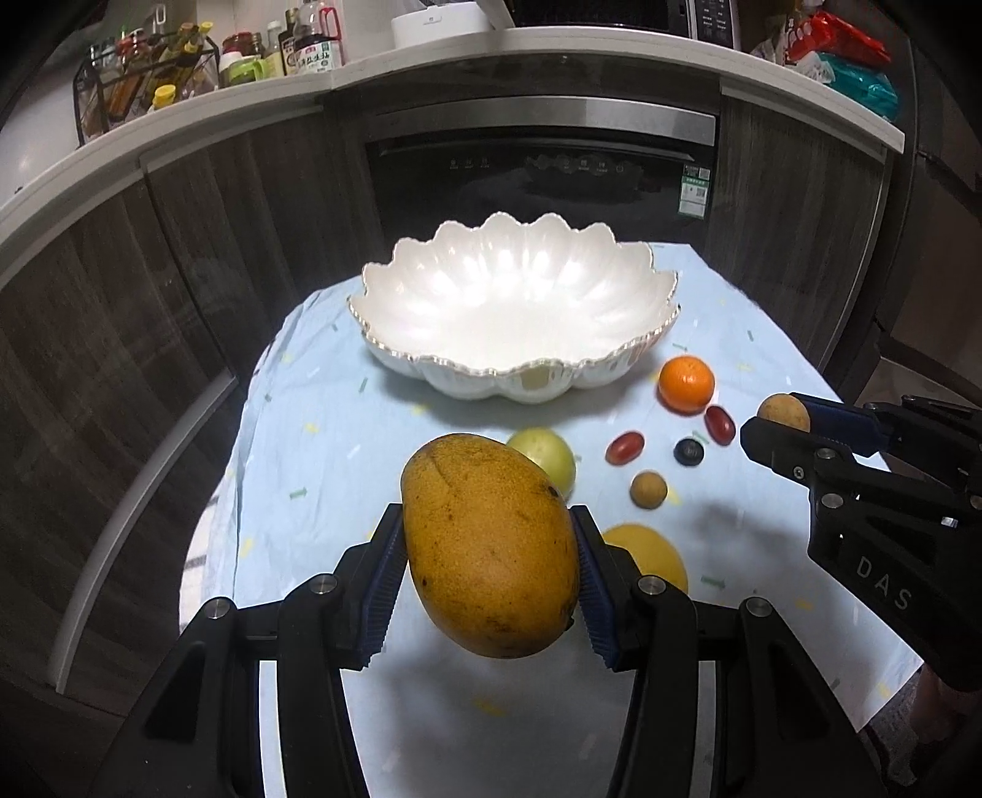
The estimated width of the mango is 0.045 m.
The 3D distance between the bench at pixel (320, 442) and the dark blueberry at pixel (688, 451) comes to 0.268 m.
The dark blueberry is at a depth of 0.228 m.
